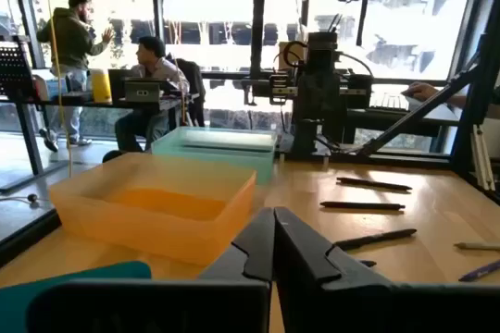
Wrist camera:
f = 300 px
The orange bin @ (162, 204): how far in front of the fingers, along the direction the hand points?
37.3cm
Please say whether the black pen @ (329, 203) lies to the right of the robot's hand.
yes
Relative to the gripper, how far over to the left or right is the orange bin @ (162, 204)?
left 15.8cm
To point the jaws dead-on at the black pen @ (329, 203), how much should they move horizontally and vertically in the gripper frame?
right 13.6cm and down 18.5cm
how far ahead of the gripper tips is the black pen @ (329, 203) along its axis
38.6cm
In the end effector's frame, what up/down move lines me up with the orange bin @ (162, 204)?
down 18.0cm
